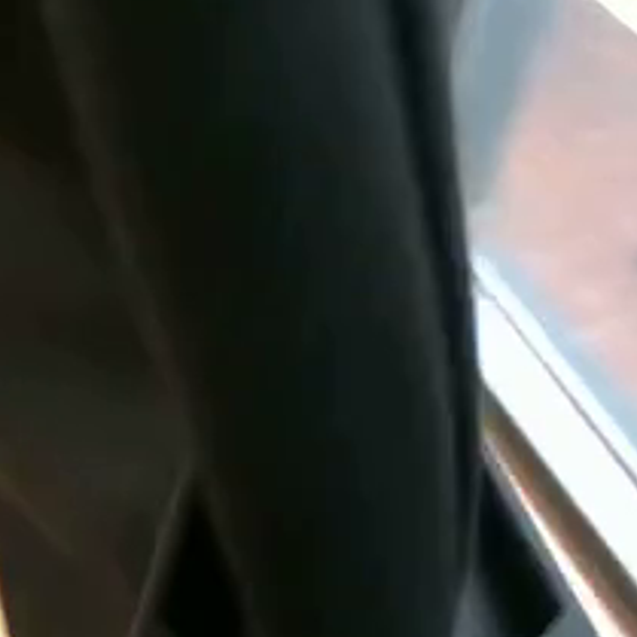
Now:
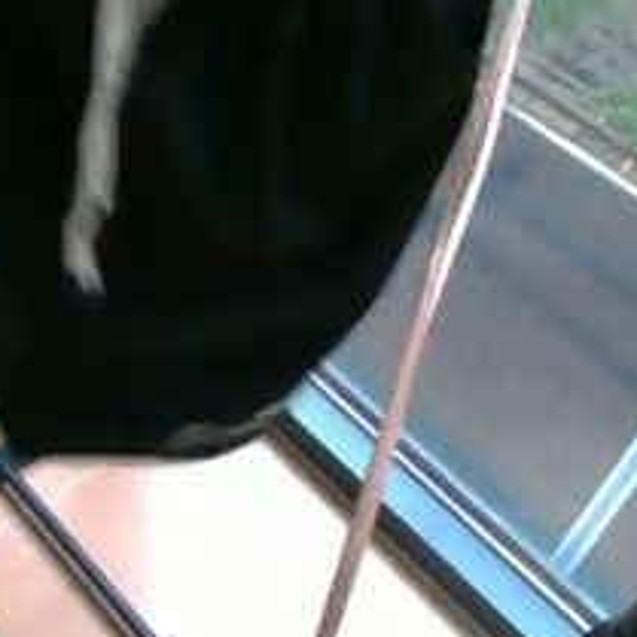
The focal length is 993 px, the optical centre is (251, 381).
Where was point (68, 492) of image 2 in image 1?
hidden
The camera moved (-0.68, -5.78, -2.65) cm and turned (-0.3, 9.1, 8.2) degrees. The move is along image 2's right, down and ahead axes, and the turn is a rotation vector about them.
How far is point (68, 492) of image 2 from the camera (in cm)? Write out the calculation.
In image 1: hidden, so can't triangulate
Estimated depth ~ 132.9 cm
